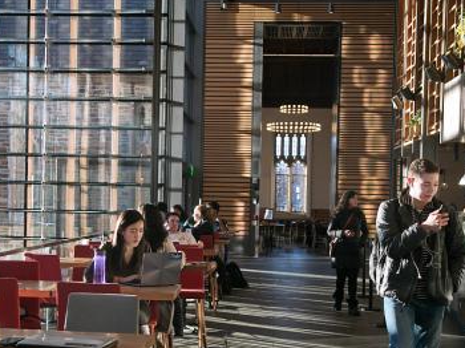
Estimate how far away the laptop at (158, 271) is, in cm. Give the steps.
Opposite edges: (139, 269), (182, 269)
Physical span: about 31.2 cm
Span in pixels = 182 - 139 = 43 px
Focal length: about 840 px
Depth = focal length * physical span / span in pixels = 840 * 31.2 / 43 = 609.5 cm
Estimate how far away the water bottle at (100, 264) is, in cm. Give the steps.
Opposite edges: (99, 249), (99, 283)
Physical span: about 24.5 cm
Span in pixels = 283 - 249 = 34 px
Depth = focal length * physical span / span in pixels = 840 * 24.5 / 34 = 605.3 cm
